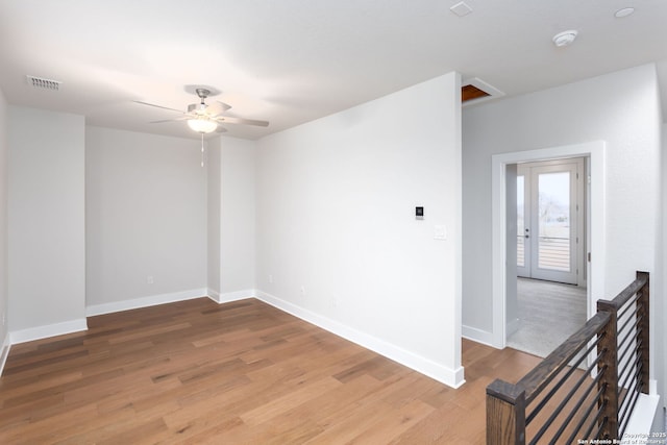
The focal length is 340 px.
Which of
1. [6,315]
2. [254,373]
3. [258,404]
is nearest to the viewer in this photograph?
[258,404]

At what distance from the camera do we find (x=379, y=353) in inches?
137

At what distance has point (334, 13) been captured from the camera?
1.96 meters

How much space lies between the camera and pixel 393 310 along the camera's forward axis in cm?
340

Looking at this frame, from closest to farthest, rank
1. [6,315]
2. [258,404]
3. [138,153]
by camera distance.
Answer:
[258,404] < [6,315] < [138,153]

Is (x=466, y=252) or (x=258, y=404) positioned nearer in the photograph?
(x=258, y=404)

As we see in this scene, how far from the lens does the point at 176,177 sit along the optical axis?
5.41 m

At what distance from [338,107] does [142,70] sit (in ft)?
6.27

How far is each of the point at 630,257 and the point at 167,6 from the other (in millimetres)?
3760

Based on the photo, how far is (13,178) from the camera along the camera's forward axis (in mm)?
3693

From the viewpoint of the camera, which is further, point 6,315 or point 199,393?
point 6,315

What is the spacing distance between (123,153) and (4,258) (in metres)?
2.02

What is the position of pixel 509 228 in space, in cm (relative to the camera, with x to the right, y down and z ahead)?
(200, 7, 388)

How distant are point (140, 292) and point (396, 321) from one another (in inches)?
155

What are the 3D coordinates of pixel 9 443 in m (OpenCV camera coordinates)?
(-2.05, 1.40, 2.16)

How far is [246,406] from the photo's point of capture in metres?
2.57

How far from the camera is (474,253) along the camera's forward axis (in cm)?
383

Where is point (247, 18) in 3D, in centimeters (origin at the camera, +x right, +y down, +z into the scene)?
(-51, -121, 201)

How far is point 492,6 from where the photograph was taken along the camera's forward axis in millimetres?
1893

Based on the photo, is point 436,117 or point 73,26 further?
point 436,117

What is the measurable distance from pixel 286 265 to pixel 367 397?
8.46ft

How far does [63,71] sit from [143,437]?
2.85 m

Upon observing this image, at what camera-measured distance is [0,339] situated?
3.27m
